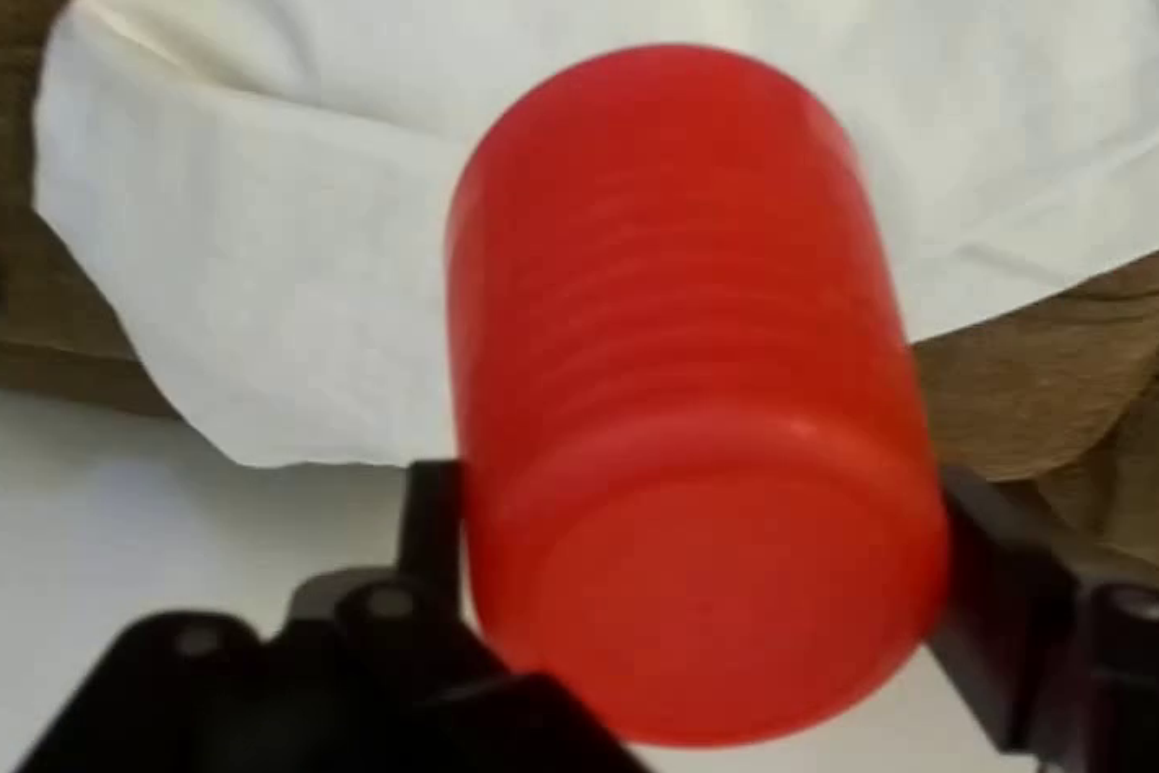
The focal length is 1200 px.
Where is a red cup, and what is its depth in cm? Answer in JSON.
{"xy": [693, 439], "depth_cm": 13.0}
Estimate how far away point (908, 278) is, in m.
0.36
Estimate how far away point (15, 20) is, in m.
0.37
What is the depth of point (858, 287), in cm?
15.4
